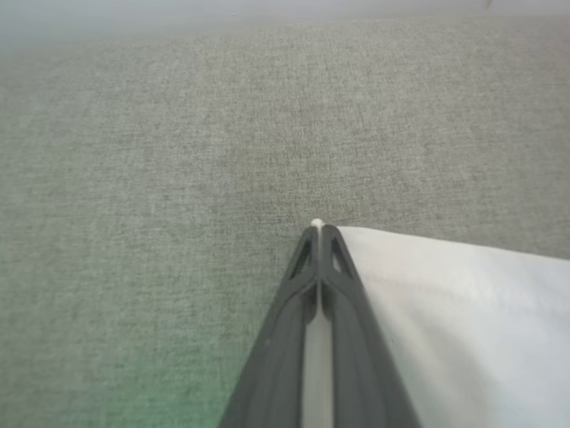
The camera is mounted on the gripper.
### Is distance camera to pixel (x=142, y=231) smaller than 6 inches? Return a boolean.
True

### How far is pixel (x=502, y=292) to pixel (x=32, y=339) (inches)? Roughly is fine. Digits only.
6

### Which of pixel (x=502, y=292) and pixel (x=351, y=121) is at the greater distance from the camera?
pixel (x=351, y=121)

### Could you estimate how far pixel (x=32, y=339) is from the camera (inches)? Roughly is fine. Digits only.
4

